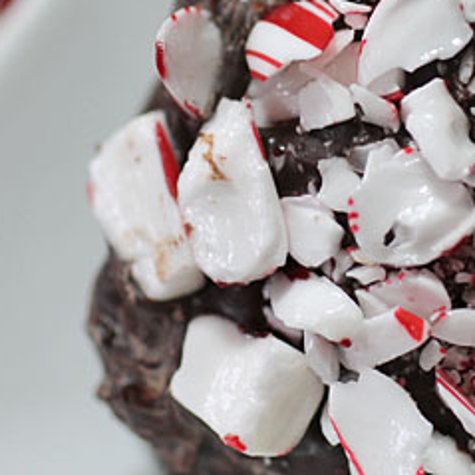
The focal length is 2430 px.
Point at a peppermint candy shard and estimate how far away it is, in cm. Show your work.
Pixel: (144, 207)
Opposite edges: (124, 126), (167, 299)
Size in pixels = sqrt((167 - 124)**2 + (299 - 126)**2) = 178 px
True size ~ 1.3 cm
Depth = focal length * true size / size in pixels = 2430 * 1.3 / 178 = 17.7 cm
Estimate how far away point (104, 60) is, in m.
0.222
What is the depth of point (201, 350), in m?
0.174
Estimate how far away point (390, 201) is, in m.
0.167
